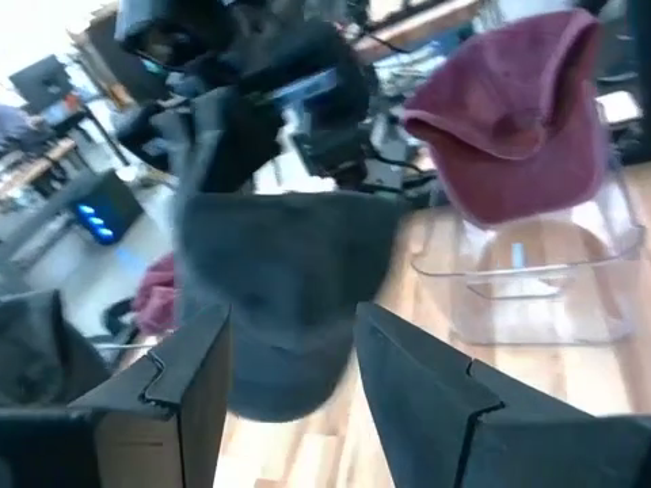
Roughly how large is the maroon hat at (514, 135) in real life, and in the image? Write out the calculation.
Real size ≈ 20.1 cm
Opposite edges: (491, 32), (533, 214)
Size in pixels = √((533 - 491)² + (214 - 32)²) = 187 px
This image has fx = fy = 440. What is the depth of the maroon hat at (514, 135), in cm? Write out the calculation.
Depth = focal length × real size / size in pixels = 440 × 20.1 / 187 = 47.3 cm
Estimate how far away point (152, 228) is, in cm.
350.9
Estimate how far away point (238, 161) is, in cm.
25.8
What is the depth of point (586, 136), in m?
0.415
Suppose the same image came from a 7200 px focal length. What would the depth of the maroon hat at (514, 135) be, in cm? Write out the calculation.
Depth = focal length × real size / size in pixels = 7200 × 20.1 / 187 = 773.9 cm
